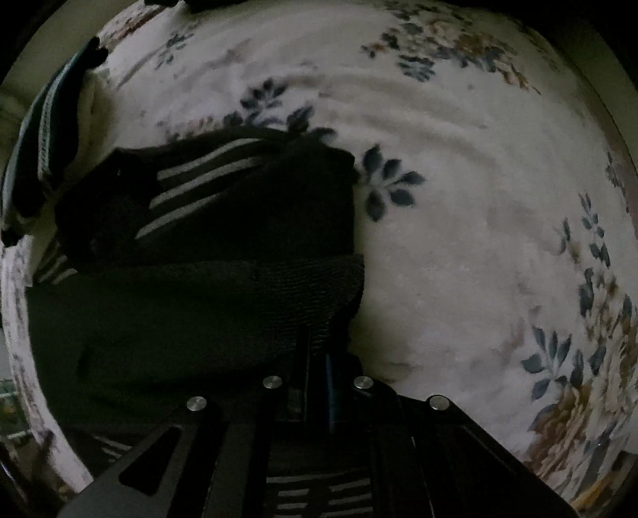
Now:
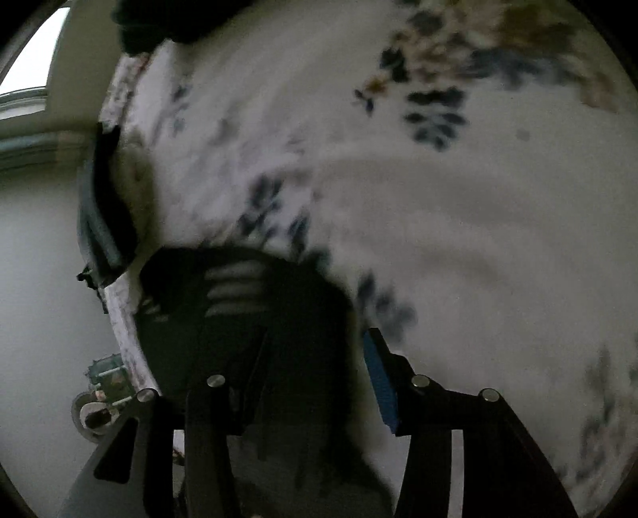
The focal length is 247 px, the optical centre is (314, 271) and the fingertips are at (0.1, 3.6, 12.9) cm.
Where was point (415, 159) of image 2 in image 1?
[405, 84]
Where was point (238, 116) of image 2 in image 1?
[247, 49]
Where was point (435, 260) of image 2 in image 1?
[428, 140]
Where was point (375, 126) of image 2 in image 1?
[376, 64]
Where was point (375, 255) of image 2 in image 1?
[379, 134]
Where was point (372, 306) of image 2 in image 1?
[379, 175]
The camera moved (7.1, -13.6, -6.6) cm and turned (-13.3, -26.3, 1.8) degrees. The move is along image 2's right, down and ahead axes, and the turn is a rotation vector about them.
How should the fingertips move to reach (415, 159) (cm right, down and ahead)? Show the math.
In image 1: (405, 84)
Lens distortion: too large to triangulate
Estimated depth: about 13.8 cm
Right of the camera: about 6.5 cm
Down from the camera: about -7.2 cm
From the fingertips = (right, down, depth) - fingertips = (6.5, -7.2, 13.8) - (0.1, 3.6, 12.9) = (6.4, -10.8, 0.9) cm
Is that point where the fingertips would close? no
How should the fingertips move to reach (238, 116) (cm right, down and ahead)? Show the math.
In image 1: (247, 49)
Lens distortion: too large to triangulate
Estimated depth: about 20.8 cm
Right of the camera: about -7.8 cm
Down from the camera: about -16.0 cm
From the fingertips = (right, down, depth) - fingertips = (-7.8, -16.0, 20.8) - (0.1, 3.6, 12.9) = (-7.9, -19.6, 7.9) cm
Is that point where the fingertips would close? no
